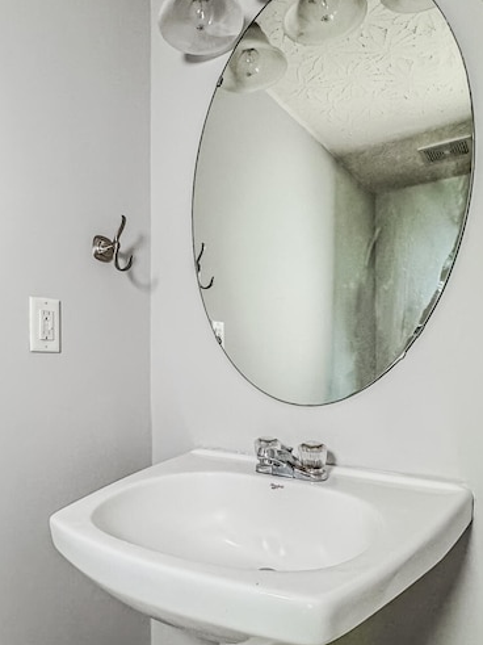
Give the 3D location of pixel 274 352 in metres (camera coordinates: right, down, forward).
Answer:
(0.07, 0.07, 1.07)

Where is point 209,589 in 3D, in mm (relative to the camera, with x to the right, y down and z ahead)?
(-35, 288, 493)

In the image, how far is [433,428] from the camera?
87 centimetres

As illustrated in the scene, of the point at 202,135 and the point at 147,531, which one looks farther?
the point at 202,135

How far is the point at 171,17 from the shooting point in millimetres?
1076

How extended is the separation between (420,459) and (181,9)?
1.00m

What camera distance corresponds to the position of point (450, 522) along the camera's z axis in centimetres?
72

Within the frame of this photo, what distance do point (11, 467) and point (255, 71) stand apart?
0.98 meters

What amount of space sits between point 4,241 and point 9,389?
0.29 m

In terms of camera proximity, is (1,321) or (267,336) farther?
(267,336)

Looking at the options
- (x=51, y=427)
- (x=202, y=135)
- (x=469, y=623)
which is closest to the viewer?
(x=469, y=623)

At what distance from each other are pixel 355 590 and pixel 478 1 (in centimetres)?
92

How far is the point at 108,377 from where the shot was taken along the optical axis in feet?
3.71

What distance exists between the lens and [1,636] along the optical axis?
830 millimetres

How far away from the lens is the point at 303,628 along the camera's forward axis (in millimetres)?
457

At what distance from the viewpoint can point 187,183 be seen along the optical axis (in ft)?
4.07

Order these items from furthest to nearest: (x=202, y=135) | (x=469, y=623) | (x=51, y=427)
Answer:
(x=202, y=135) > (x=51, y=427) > (x=469, y=623)

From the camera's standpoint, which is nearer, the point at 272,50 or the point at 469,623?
the point at 469,623

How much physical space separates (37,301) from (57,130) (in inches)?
14.5

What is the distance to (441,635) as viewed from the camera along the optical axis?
0.82 metres

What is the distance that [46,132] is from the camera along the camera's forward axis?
3.39 ft

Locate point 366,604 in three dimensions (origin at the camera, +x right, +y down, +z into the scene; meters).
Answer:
(0.13, 0.30, 0.51)

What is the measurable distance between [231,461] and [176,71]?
0.96 m
